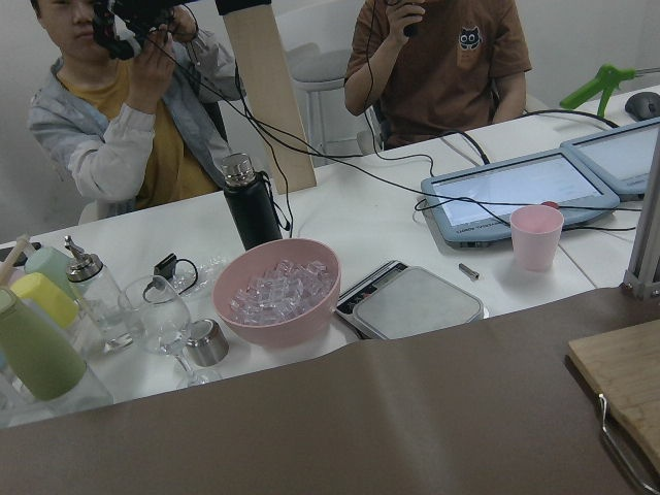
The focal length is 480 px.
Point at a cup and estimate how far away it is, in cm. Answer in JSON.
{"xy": [537, 224], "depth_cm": 74.5}
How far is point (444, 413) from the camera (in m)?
0.480
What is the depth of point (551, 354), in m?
0.508
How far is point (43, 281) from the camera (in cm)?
72.0
